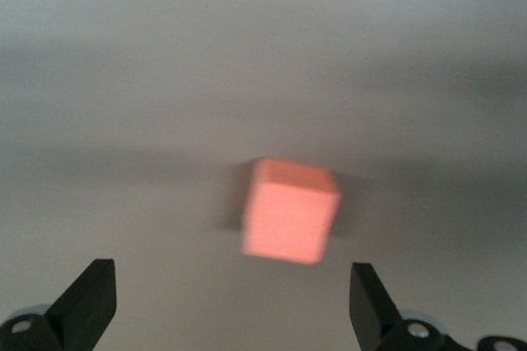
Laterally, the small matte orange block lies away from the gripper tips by 37 millimeters to the right.
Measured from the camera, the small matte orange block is 313 millimeters away.
